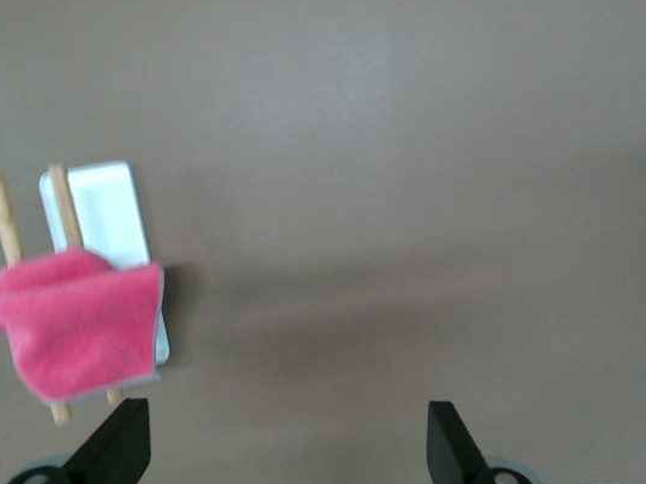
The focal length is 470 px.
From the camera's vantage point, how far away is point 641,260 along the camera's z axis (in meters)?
0.54

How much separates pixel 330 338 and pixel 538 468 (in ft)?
1.01

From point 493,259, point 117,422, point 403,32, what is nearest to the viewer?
point 117,422

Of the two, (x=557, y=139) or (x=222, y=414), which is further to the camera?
(x=222, y=414)

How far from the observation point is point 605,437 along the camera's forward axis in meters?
0.58

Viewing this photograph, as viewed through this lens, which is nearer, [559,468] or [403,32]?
[403,32]

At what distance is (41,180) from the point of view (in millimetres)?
540

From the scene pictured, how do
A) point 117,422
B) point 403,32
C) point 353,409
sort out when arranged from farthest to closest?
point 353,409 > point 403,32 > point 117,422

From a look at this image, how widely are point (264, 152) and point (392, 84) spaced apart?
161 millimetres

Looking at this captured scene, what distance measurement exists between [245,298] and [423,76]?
0.33 meters

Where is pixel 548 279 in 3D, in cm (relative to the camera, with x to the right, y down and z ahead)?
(26.2, 4.3, 54.8)

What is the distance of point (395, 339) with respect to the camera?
564 millimetres

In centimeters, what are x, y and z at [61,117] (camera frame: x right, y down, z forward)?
(-29.8, -14.2, 52.9)

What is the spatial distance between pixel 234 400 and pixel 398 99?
16.05 inches

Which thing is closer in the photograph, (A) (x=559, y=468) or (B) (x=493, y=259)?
(B) (x=493, y=259)

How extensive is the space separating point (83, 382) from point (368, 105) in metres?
0.41

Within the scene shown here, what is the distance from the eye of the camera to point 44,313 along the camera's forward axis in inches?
16.68

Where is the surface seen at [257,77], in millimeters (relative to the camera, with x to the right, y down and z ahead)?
(-73, -183, 517)

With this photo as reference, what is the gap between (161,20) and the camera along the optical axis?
50.9 centimetres

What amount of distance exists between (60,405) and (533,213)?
21.10 inches

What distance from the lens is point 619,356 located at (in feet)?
1.84

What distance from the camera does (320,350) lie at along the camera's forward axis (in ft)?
1.87

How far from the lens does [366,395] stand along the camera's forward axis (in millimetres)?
577
